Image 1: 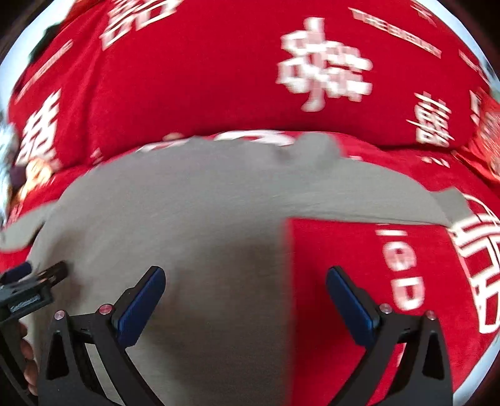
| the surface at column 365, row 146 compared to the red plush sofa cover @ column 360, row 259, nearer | The red plush sofa cover @ column 360, row 259. |
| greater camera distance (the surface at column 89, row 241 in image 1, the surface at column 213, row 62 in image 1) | The surface at column 213, row 62 in image 1. |
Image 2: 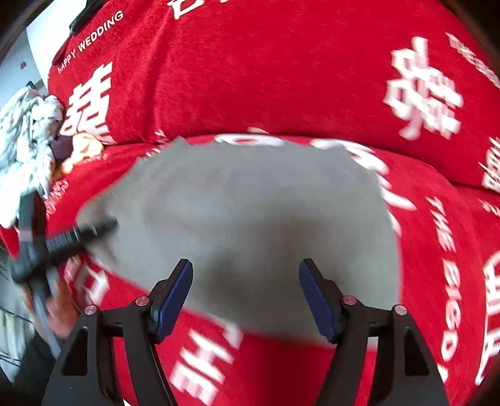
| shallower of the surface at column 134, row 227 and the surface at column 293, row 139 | The surface at column 134, row 227. |
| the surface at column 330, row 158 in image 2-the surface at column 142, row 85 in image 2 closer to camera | The surface at column 330, row 158 in image 2. |
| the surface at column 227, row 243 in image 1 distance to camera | 166 mm. |
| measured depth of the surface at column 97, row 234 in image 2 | 201 mm. |
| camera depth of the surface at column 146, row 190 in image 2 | 293 mm. |
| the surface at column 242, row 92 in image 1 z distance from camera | 306 mm. |
